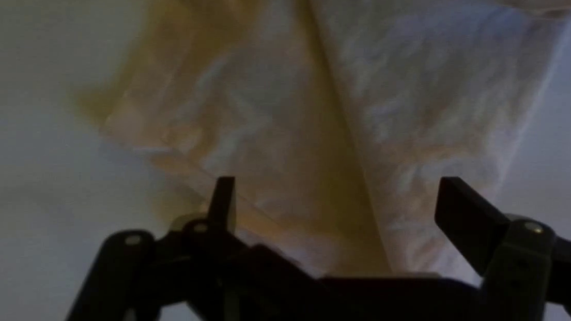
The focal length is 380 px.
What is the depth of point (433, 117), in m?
0.192
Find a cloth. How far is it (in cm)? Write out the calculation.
Position in the image: (269, 119)
Endpoints: (89, 113), (529, 113)
Size in the image = 529 − 89 = 440 px
Physical size ≈ 24.1 cm
Distance from the camera = focal length × physical size ÷ size in the image = 380 × 24.1 ÷ 440 = 20.8 cm
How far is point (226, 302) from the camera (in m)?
0.097
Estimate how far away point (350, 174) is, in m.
0.209
